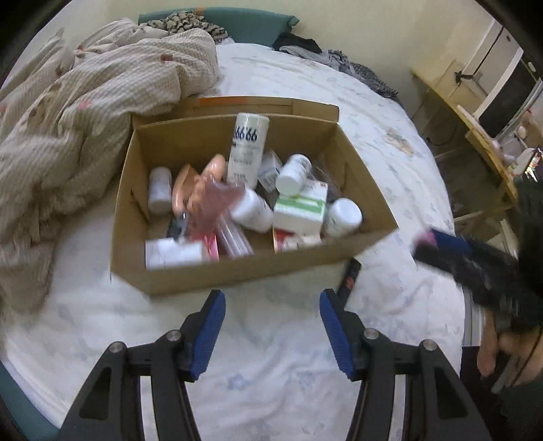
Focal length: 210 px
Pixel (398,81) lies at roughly 72.3 centimetres from the camera.
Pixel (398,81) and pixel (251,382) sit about 132.1 centimetres from each other.
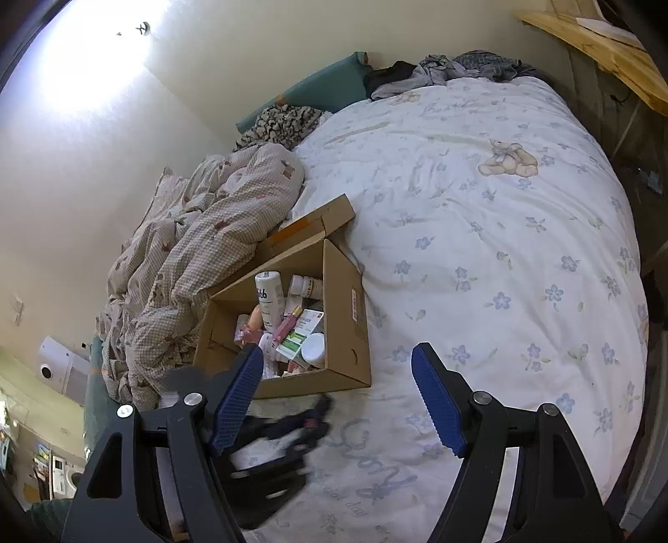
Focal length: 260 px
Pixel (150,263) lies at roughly 57.5 centimetres from the camera.
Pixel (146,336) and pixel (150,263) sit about 23.5 centimetres from each other.
